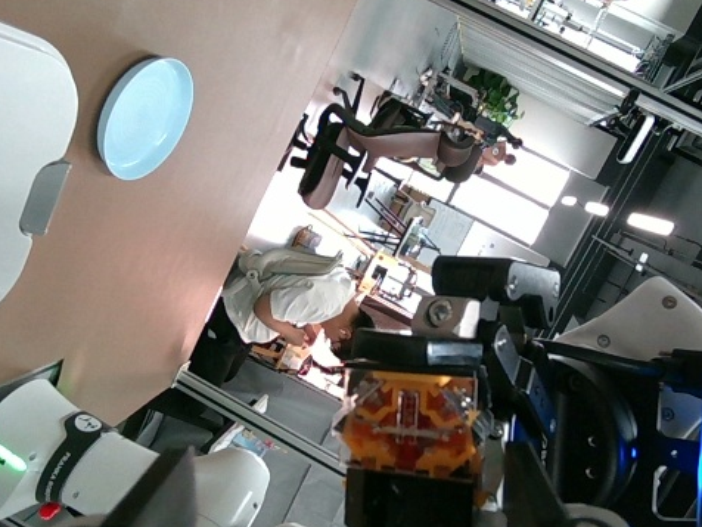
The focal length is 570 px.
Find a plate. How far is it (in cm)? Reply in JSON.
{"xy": [145, 112], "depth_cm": 79.3}
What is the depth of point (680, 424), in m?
0.20
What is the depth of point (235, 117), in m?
1.09
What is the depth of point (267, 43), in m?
1.06
